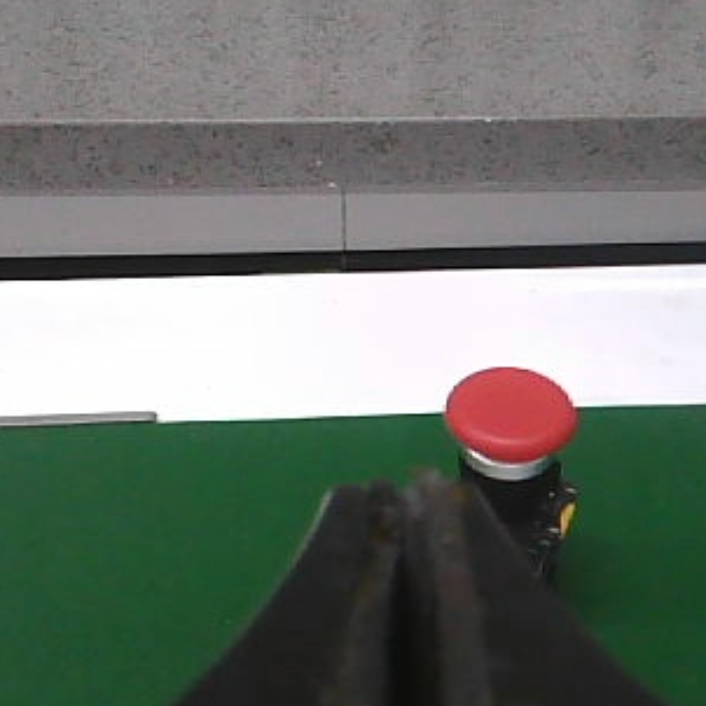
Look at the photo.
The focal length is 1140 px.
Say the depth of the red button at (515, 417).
33.7 cm.
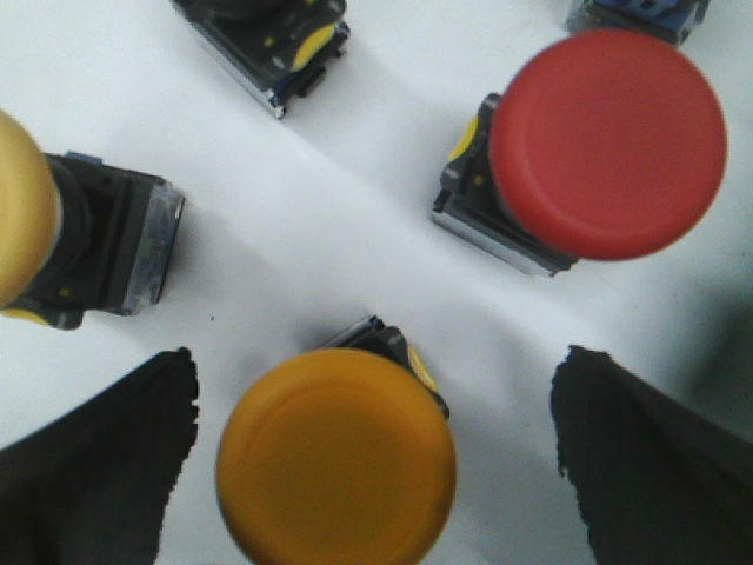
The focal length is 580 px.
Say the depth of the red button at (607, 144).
9.4 cm.
